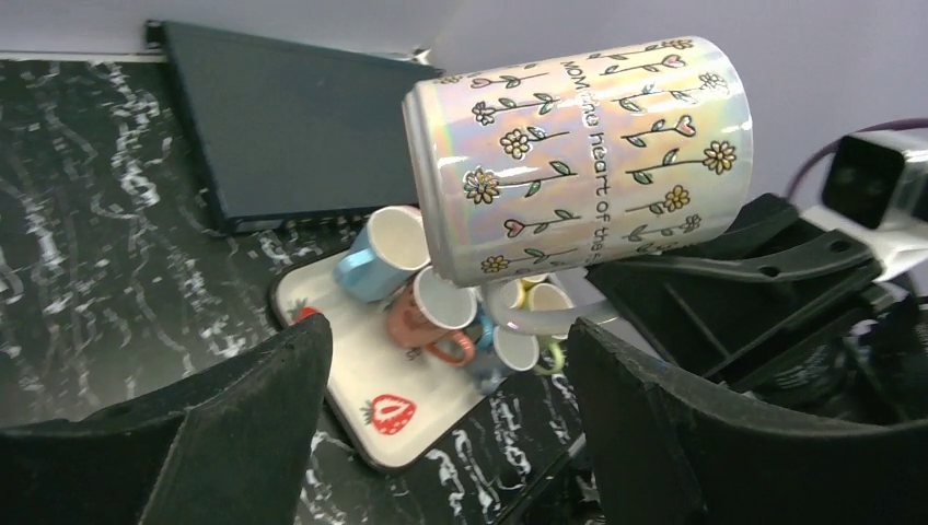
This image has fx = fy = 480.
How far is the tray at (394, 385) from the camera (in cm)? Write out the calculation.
Real span ~ 26.3 cm
Opposite edges: (283, 274), (437, 439)
Span in the image = sqrt((437 - 283)**2 + (439 - 274)**2) = 226 px
Depth = focal length * real span / span in the image = 480 * 26.3 / 226 = 55.9 cm
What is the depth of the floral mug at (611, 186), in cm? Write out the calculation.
Real span ~ 11.9 cm
Opposite edges: (423, 218), (750, 163)
Span in the image = sqrt((750 - 423)**2 + (218 - 163)**2) = 332 px
Depth = focal length * real span / span in the image = 480 * 11.9 / 332 = 17.2 cm
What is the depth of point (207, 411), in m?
0.076
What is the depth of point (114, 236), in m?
0.473
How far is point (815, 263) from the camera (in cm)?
20.8
